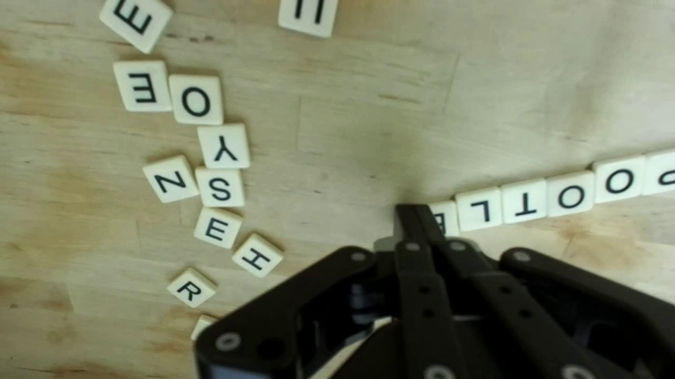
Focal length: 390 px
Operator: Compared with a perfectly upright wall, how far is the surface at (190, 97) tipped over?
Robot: 89 degrees
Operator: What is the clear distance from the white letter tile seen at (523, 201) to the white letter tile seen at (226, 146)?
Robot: 4.2 in
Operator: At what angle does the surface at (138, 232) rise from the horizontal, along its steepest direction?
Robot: 0 degrees
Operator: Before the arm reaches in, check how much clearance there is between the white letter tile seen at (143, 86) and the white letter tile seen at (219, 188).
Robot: 1.0 in
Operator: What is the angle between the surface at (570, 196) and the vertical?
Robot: 81 degrees
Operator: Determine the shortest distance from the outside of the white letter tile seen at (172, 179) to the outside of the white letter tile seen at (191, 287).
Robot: 1.6 in
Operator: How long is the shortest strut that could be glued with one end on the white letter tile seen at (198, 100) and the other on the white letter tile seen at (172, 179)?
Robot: 0.6 in
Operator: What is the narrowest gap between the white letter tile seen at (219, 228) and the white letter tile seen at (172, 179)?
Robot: 0.3 in
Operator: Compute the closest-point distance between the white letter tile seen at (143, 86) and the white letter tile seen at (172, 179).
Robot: 0.8 in
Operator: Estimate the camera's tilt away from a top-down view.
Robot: 30 degrees
